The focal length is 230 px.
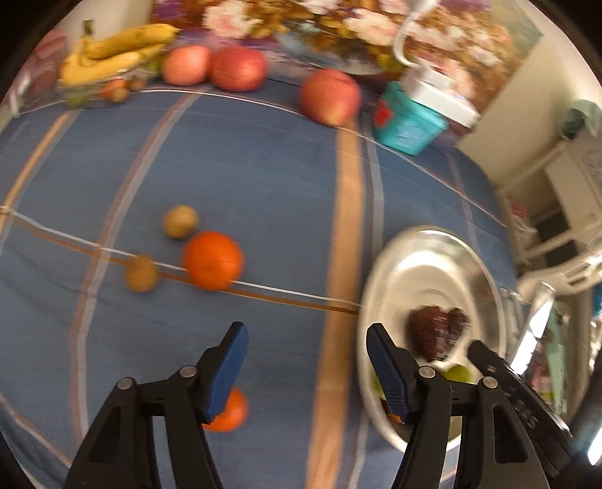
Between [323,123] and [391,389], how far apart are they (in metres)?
0.275

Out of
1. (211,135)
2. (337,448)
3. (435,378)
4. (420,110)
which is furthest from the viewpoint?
(420,110)

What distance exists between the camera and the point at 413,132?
0.248 metres

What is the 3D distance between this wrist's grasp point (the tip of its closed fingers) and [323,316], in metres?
0.048

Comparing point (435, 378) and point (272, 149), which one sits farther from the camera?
point (272, 149)

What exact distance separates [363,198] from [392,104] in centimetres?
15.5

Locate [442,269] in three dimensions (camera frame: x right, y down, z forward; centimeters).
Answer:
(15.9, 0.6, 23.2)

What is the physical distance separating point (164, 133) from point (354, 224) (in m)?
0.216

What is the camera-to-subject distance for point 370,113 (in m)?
0.305

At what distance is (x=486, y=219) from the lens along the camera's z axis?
1.078ft

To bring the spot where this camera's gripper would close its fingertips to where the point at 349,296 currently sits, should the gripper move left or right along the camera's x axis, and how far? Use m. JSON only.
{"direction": "right", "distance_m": 0.038}

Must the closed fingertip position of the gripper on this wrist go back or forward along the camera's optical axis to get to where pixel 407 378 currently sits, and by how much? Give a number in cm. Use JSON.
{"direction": "back", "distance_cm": 6.1}

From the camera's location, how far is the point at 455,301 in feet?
0.753

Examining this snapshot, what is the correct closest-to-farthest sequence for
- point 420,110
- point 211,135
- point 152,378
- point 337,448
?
point 152,378 → point 337,448 → point 211,135 → point 420,110

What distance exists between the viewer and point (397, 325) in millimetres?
196

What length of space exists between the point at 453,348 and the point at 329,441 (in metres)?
0.147

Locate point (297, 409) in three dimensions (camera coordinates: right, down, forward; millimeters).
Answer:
(-6, 107, 146)

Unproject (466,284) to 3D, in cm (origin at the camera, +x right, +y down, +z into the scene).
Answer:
(20.1, 2.6, 23.6)

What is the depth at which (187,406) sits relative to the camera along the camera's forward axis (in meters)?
0.055

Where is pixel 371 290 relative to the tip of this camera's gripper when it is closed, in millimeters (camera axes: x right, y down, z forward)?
(48, -16, 30)

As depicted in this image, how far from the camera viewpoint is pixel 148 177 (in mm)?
162

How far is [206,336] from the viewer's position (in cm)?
14.5

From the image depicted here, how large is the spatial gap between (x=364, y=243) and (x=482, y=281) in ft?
0.573

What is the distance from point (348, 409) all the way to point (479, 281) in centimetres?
21.9

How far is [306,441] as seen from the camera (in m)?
0.139

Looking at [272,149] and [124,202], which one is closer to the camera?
[124,202]

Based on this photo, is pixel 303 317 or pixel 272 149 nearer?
pixel 303 317
